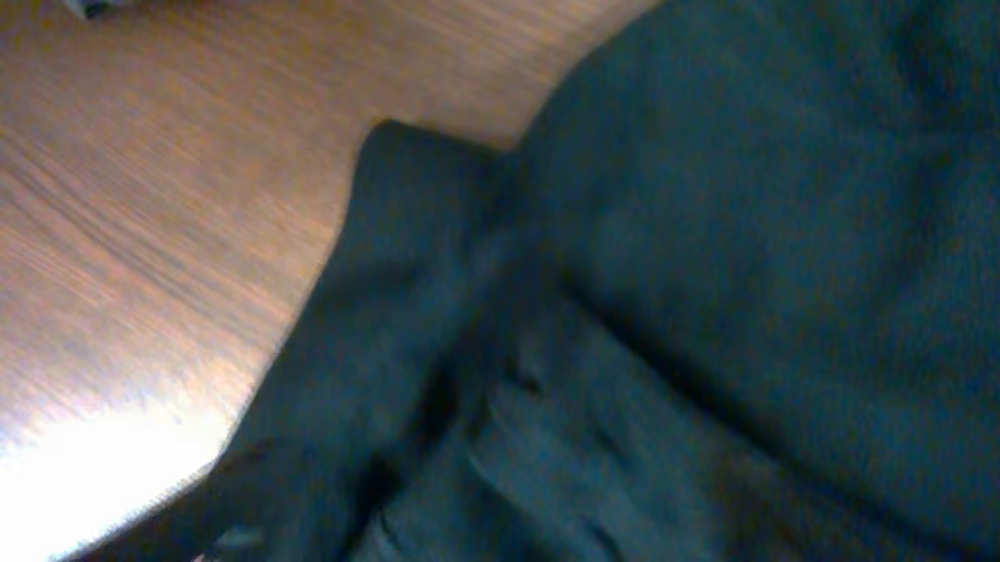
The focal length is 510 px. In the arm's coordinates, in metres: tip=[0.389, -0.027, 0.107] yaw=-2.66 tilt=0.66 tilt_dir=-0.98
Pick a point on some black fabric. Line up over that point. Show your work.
Black fabric: at (641, 356)
Spot straight below the gripper: (517, 427)
Offset right in the picture ≈ 0.046 m
Offset up in the picture ≈ 0.025 m
Picture right, in the arm's axes = (cos(yaw), sin(yaw)) = (cos(-2.66), sin(-2.66)) = (-0.886, -0.463)
Picture up, in the arm's axes = (-sin(yaw), cos(yaw)) = (0.463, -0.886)
Move = offset right × picture right + offset up × picture up = 0.046 × (-0.886, -0.463) + 0.025 × (0.463, -0.886) = (-0.029, -0.043) m
Goal = tip + move = (0.389, -0.027) + (-0.029, -0.043) = (0.360, -0.070) m
Length of the move = √((-0.029)² + (-0.043)²) = 0.052 m
Already lined up (within 0.02 m)? 0.052 ≥ 0.02, so no
